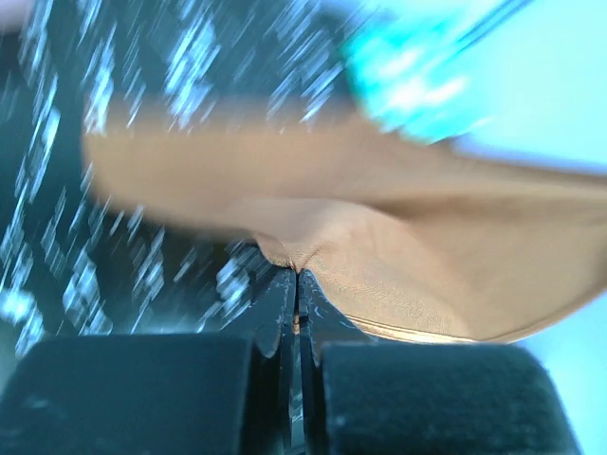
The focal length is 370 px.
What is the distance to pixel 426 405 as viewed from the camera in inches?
1.22

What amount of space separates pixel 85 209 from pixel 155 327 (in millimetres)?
151

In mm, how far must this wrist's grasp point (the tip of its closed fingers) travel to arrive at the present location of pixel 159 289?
319

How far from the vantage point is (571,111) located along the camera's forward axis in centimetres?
68.3

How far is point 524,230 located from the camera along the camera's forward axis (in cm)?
49.9

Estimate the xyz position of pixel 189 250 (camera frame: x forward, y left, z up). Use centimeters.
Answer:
(44.7, 14.0, -2.4)

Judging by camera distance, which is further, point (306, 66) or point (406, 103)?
point (406, 103)

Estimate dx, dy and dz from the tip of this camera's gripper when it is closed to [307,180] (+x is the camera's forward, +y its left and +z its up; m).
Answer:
(0.368, -0.006, 0.090)

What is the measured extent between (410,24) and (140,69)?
22.56 inches

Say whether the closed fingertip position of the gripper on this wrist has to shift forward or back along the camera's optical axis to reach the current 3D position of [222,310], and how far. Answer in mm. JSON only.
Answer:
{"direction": "forward", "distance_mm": 300}

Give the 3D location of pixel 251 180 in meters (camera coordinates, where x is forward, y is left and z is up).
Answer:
(0.505, 0.072, 0.069)

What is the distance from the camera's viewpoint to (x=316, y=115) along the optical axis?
60.2 centimetres

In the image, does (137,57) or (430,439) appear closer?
(430,439)

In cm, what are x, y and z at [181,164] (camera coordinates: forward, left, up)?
(46.8, 15.7, 8.5)

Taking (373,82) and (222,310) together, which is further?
(373,82)

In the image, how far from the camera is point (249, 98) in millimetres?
549

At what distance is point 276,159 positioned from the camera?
1.718 ft

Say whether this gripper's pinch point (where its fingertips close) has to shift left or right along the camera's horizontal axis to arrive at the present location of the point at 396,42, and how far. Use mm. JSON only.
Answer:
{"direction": "right", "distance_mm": 186}

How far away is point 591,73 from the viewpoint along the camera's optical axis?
65.6cm

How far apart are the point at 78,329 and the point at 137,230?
0.391ft

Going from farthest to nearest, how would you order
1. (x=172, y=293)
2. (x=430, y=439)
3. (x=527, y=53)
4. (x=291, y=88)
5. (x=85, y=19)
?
1. (x=527, y=53)
2. (x=291, y=88)
3. (x=85, y=19)
4. (x=172, y=293)
5. (x=430, y=439)

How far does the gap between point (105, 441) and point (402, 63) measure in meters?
0.806

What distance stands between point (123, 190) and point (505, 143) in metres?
0.748

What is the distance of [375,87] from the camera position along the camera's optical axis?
2.209ft

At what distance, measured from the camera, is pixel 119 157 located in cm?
43.4

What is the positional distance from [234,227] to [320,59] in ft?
1.183

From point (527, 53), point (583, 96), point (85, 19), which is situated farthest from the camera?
point (527, 53)
